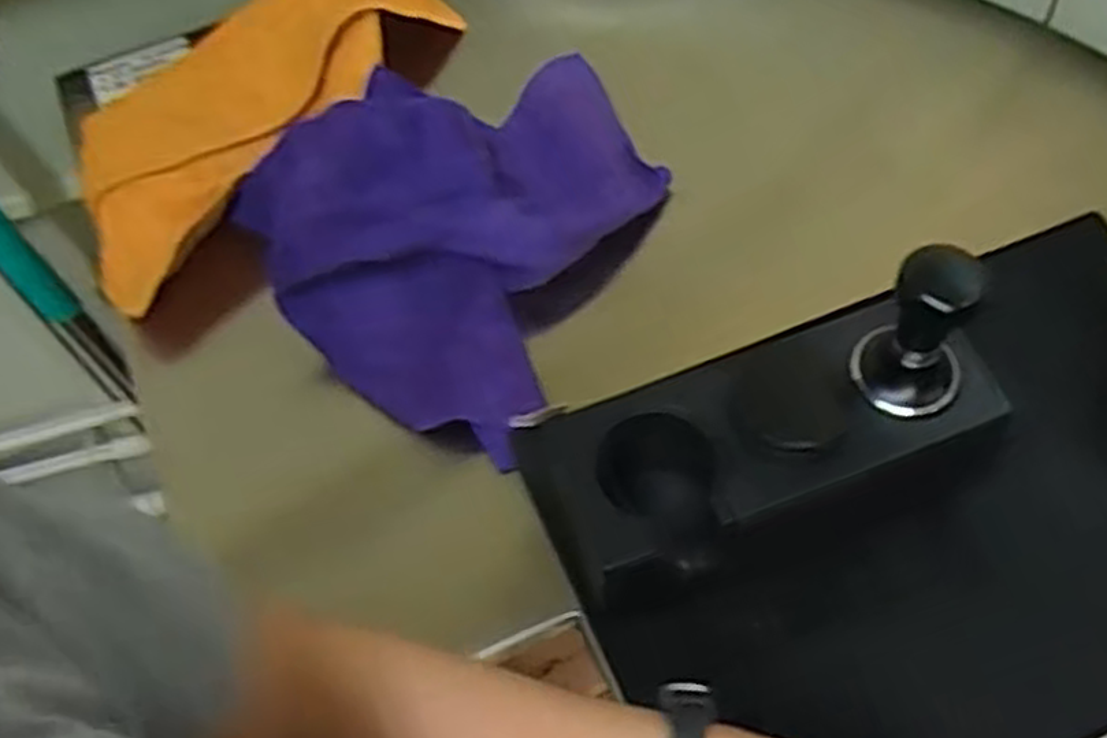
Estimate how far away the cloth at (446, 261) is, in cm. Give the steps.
Edges: (577, 53), (371, 407)
Actual size ≈ 27.6 cm
Size in pixels = √((577 − 371)² + (407 − 53)²) = 410 px
Focal length ≈ 990 px
Depth = focal length × actual size / size in pixels = 990 × 27.6 / 410 = 66.6 cm
